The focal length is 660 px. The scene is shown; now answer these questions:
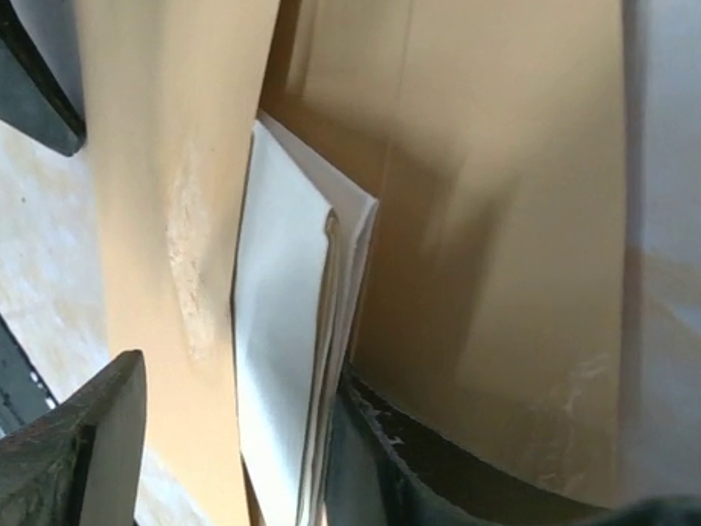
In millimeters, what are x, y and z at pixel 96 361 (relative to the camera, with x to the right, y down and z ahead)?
(-105, 41, 260)

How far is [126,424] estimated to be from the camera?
109 mm

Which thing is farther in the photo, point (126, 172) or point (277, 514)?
point (126, 172)

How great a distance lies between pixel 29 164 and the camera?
0.238 metres

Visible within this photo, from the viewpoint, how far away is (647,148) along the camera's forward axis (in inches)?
3.55

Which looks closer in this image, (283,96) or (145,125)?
(283,96)

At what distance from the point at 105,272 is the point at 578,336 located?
164mm

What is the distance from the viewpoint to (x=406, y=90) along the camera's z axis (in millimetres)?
111

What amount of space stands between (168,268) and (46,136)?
0.059 m

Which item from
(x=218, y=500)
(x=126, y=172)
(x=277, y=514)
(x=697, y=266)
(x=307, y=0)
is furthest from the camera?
(x=218, y=500)

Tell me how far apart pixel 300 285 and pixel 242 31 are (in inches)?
2.06

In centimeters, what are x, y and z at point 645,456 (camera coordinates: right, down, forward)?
(4.4, 2.9, 10.6)

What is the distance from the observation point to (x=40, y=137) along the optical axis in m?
0.195

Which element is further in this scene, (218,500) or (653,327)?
(218,500)

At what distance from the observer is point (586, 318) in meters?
0.104

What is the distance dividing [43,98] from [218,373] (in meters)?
0.095

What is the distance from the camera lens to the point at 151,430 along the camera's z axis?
23.6 centimetres

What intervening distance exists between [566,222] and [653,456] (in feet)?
0.123

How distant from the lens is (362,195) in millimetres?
116

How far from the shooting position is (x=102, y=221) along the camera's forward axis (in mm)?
206

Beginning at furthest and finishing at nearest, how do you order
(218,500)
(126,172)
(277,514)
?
(218,500), (126,172), (277,514)

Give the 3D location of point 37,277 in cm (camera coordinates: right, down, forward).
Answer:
(-14.0, 0.6, 27.6)

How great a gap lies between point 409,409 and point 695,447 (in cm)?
5.3
